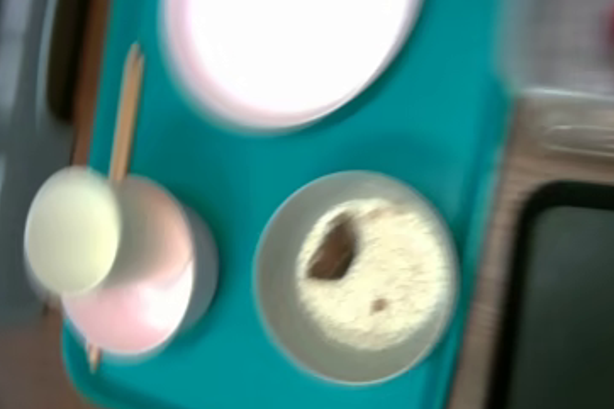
> How far does the camera sit from the wooden chopstick seen at column 134, row 61?
Roughly 16.4 inches
> the depth at the large round white plate?
Roughly 14.6 inches
> Please work out how wide the bowl seen at column 345, row 364 is.
Roughly 4.9 inches
